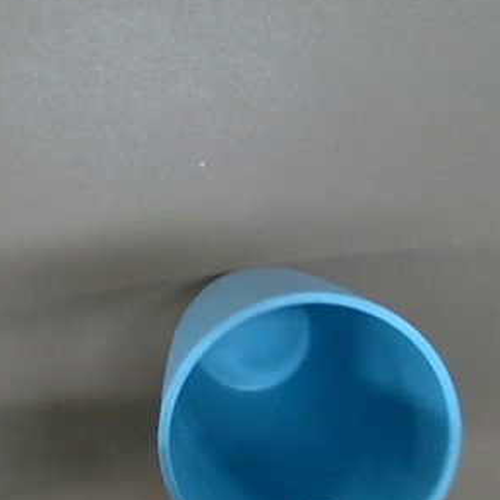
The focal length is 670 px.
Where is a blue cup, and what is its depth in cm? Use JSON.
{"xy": [309, 398], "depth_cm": 26.1}
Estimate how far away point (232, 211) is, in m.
0.27
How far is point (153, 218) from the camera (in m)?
0.27
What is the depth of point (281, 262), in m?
0.27
